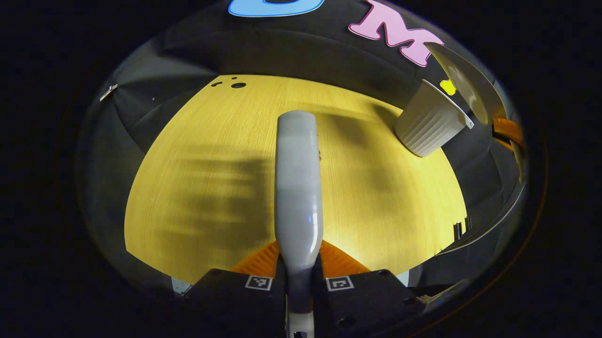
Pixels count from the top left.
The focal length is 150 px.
> What is the depth value of the broom at (x=297, y=183)?
A) 11.5 centimetres B) 6.0 centimetres
A
> Distance of point (x=288, y=255) from the lens?
A) 9.6 centimetres B) 38.1 centimetres C) 19.2 centimetres D) 4.8 centimetres
A
> Taking depth into account, what's the distance between the broom at (x=297, y=183) and point (x=202, y=150)?
A) 26.4 centimetres B) 5.8 centimetres C) 12.4 centimetres
A
> Based on this photo, what's the distance between point (x=411, y=88) and point (x=225, y=191)?
A) 50.5 centimetres B) 89.1 centimetres C) 156.9 centimetres
B
> Please tell me whether point (x=207, y=128) or point (x=392, y=247) is farther from the camera.
A) point (x=392, y=247) B) point (x=207, y=128)
B
